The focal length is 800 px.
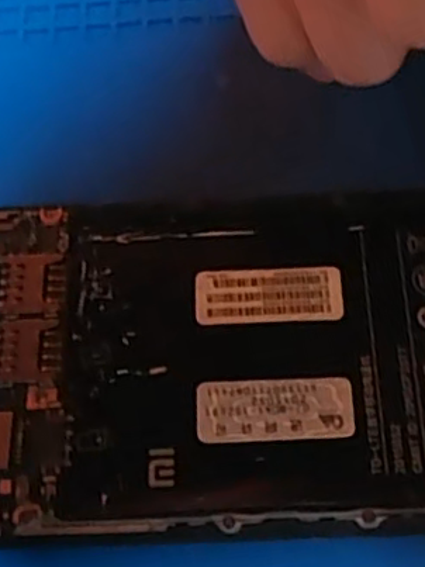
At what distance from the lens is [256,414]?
15.6 centimetres

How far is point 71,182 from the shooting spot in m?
0.189

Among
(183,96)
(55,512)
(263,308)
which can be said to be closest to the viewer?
(55,512)

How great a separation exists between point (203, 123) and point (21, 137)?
0.044 m

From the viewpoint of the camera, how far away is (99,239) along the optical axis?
0.177m

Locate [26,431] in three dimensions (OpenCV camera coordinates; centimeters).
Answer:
(-3.6, 2.9, 15.4)

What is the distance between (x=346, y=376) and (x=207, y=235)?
0.044m

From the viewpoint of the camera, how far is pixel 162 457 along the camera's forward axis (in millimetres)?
153

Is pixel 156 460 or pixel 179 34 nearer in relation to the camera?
pixel 156 460

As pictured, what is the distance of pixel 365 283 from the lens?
16.9cm

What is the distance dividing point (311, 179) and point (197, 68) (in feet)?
0.146

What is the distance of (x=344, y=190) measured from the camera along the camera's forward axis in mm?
179

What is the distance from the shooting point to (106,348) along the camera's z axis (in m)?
0.164

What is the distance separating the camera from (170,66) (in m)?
0.206

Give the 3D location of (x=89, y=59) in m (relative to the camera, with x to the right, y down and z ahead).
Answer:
(-0.031, -0.056, 0.210)

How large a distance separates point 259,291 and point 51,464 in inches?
2.16

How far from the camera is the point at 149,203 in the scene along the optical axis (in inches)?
7.18

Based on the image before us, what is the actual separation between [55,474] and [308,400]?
2.00 inches

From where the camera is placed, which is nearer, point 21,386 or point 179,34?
point 21,386

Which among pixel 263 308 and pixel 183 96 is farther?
pixel 183 96

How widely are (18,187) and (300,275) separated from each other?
6.9 cm

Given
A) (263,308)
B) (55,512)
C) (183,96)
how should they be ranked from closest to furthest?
(55,512) → (263,308) → (183,96)

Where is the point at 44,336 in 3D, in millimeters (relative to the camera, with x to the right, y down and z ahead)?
(-34, 11, 163)
